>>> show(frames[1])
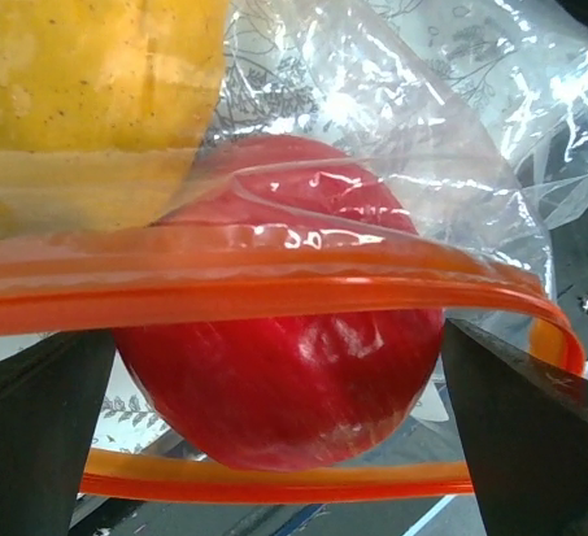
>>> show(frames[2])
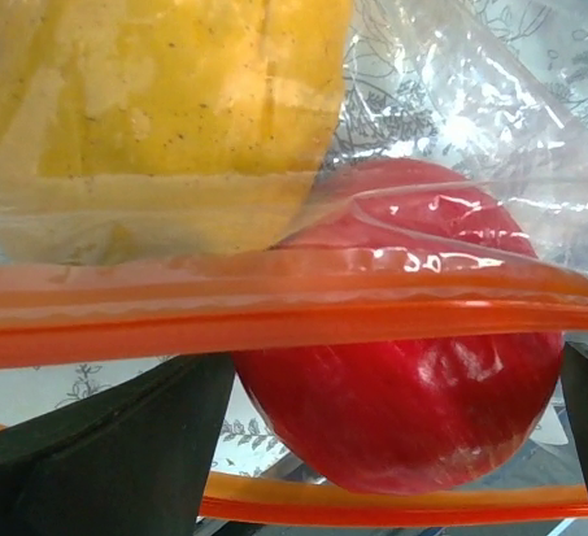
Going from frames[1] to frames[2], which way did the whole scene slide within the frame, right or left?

right

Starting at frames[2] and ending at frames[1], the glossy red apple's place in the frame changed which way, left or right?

left

